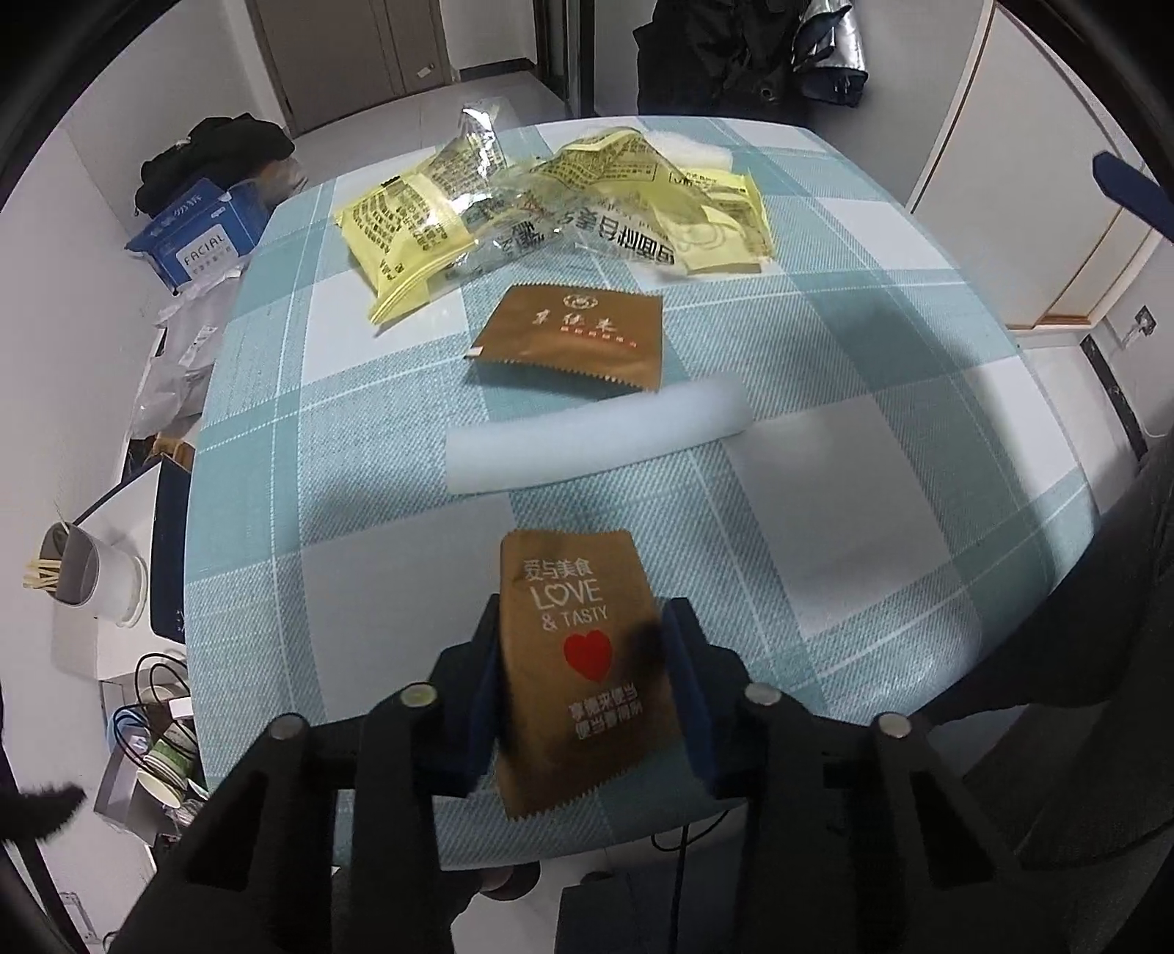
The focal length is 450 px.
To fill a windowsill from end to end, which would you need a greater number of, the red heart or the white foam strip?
the red heart
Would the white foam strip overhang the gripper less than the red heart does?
no
